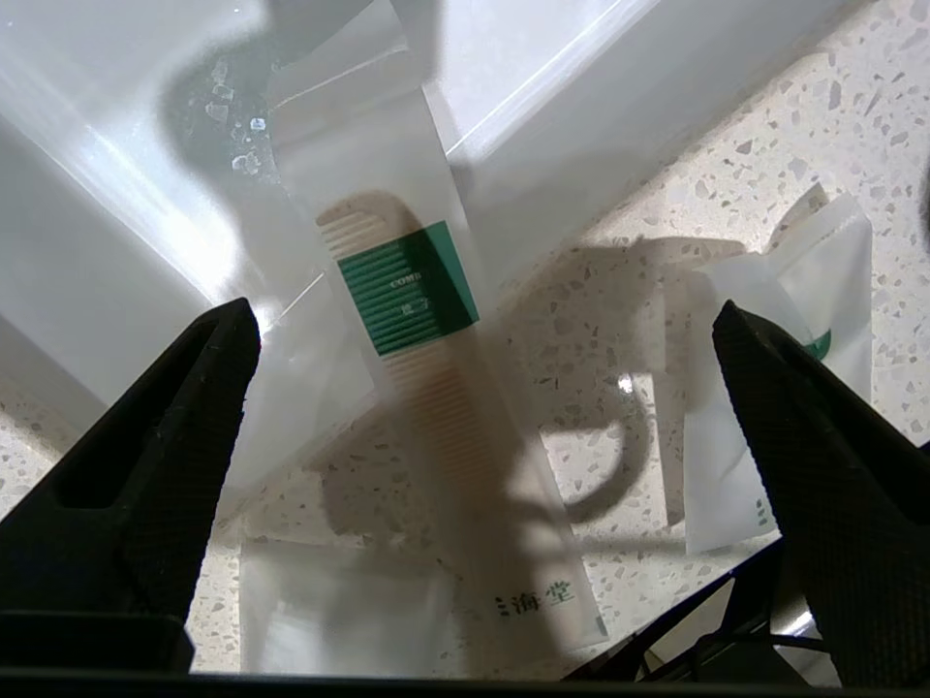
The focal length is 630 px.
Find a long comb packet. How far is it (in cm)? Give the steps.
Location: (417, 330)
Edges: (367, 361), (494, 318)
Span in pixels = √((494 − 367)² + (361 − 318)²) = 134 px
Physical span ≈ 3.6 cm
Distance from the camera = focal length × physical span / span in pixels = 630 × 3.6 / 134 = 16.9 cm
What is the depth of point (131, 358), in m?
0.22
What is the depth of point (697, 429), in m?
0.16
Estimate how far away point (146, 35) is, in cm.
26.1
